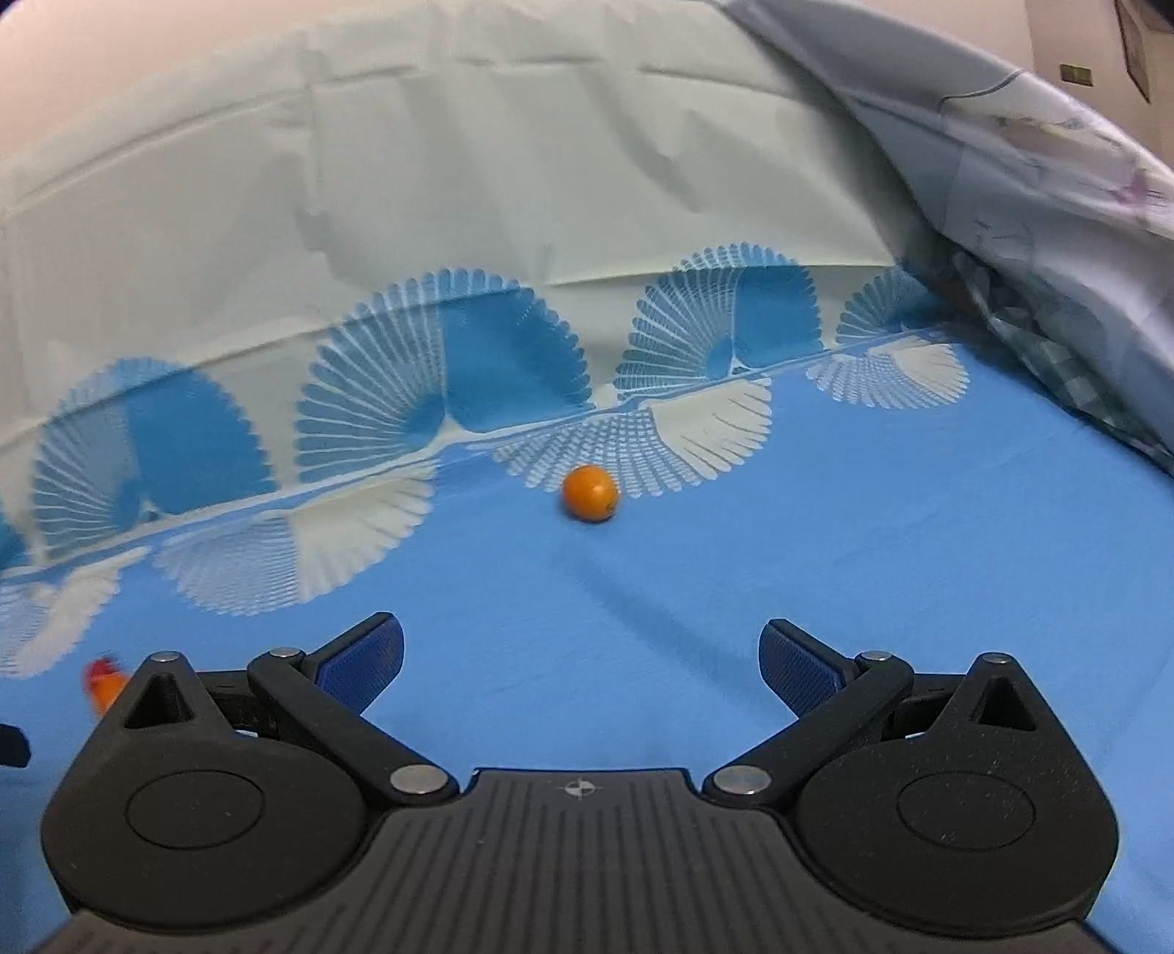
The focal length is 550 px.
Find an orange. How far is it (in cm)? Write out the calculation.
Location: (588, 488)
Edge pixels: (562, 487), (618, 498)
Size in pixels = √((618 - 562)² + (498 - 487)²) = 57 px
Actual size ≈ 3.8 cm
Distance = focal length × actual size / size in pixels = 550 × 3.8 / 57 = 36.7 cm
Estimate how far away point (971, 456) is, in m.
0.379
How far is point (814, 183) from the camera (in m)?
0.497
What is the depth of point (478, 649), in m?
0.288
